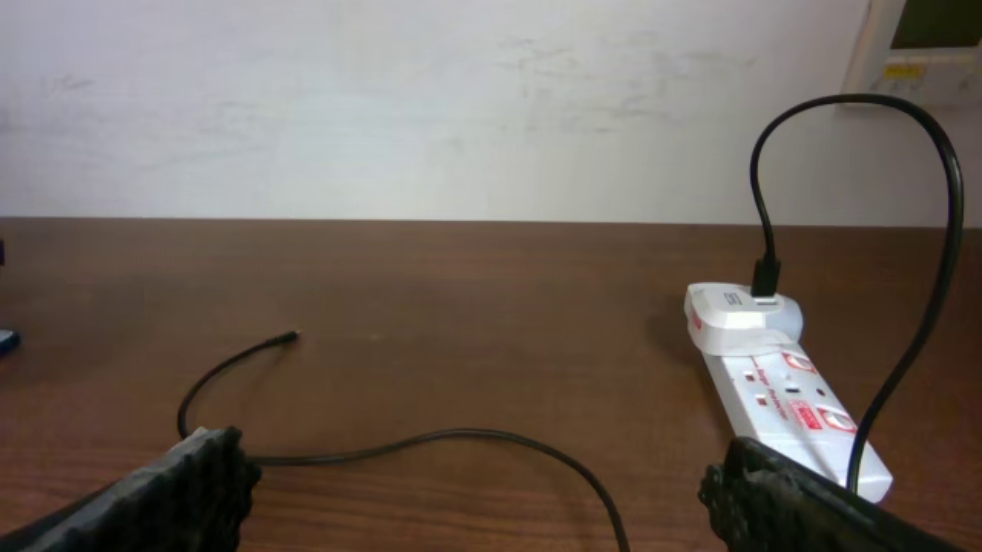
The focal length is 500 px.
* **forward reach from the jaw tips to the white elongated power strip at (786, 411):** 0.17 metres
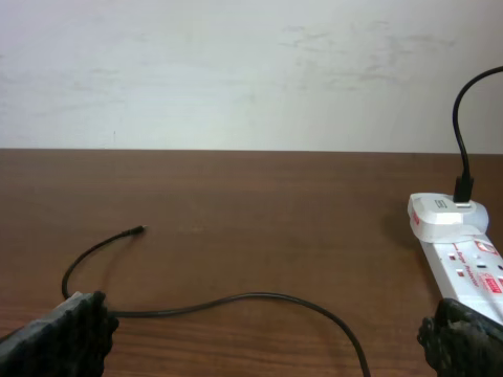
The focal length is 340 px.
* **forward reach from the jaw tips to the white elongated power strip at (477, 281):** 0.17 metres
